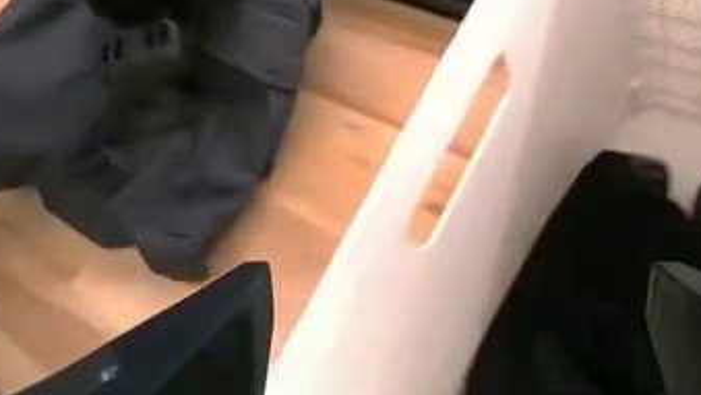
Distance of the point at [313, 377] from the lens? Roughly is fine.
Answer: 0.22 m
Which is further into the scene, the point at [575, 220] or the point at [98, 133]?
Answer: the point at [98, 133]
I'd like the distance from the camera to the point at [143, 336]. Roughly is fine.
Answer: 0.08 m
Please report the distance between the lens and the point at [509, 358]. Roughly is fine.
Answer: 0.32 m
